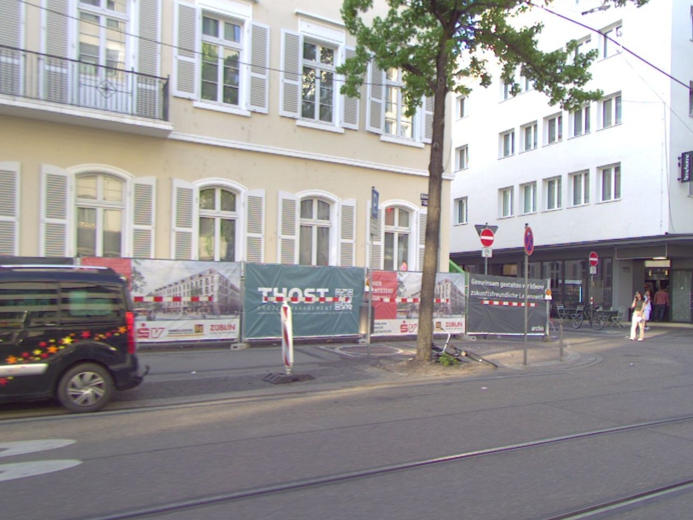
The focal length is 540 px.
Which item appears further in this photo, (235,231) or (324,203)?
(324,203)

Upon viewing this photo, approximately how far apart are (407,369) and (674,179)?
733 inches

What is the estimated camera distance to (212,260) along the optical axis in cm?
1272

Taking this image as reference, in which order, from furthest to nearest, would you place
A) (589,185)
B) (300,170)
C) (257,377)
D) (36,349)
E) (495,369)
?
(589,185)
(300,170)
(495,369)
(257,377)
(36,349)

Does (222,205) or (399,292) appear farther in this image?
(399,292)

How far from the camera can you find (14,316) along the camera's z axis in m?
6.74

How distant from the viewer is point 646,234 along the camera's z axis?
71.1 ft

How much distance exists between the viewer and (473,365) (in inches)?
425

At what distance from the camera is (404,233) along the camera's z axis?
16472 mm

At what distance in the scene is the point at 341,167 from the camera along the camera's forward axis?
601 inches

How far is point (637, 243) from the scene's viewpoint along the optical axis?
23.5 meters

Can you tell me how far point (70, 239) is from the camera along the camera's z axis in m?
12.1

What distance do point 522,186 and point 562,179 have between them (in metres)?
3.24

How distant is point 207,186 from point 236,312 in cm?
311

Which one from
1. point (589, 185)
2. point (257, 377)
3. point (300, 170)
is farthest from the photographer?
point (589, 185)

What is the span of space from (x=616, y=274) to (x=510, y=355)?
1511 cm

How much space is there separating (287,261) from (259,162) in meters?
2.61

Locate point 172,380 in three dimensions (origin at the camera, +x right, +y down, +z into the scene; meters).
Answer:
(-2.81, 1.86, 8.78)

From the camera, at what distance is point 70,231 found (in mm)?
12123

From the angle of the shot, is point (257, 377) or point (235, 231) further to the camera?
point (235, 231)

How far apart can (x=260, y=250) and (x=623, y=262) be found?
18.5 metres

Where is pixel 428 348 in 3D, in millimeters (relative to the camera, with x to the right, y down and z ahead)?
(1799, 1870, 11784)

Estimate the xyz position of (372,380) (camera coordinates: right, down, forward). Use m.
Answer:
(0.44, 1.96, 9.15)
